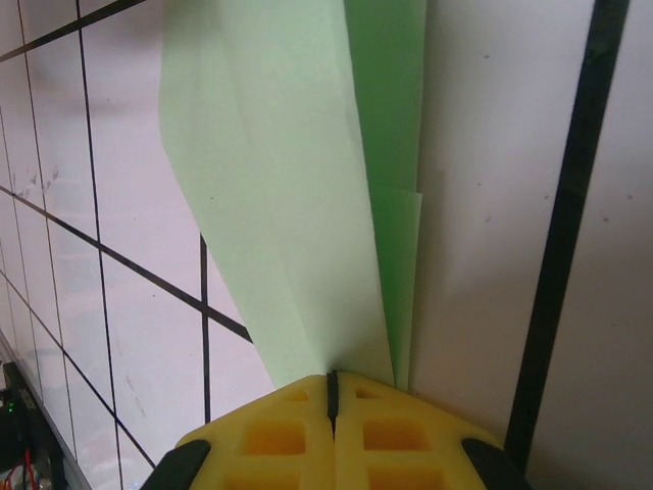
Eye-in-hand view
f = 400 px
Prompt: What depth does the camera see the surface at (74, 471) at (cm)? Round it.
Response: 32 centimetres.

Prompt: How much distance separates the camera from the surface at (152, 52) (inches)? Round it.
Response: 5 inches.

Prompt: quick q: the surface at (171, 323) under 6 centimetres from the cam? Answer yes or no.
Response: No.

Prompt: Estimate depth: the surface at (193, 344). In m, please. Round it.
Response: 0.15 metres.

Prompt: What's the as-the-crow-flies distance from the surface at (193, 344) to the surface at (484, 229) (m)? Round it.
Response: 0.11 metres.

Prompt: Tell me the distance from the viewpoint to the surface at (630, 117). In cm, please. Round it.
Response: 5 centimetres.

